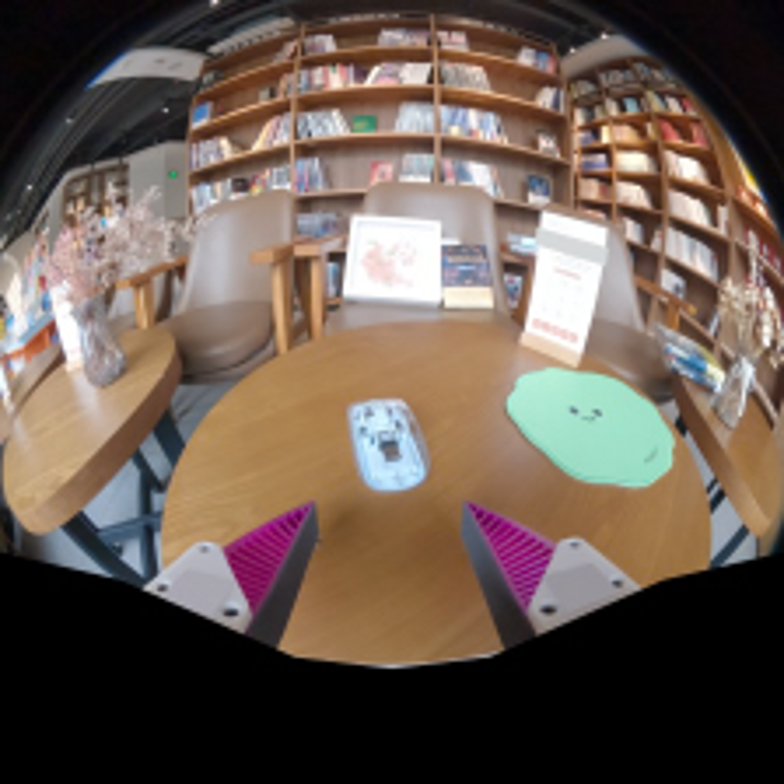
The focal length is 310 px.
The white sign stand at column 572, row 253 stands 0.21 metres high.
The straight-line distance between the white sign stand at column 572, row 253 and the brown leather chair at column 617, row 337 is 0.66 metres.
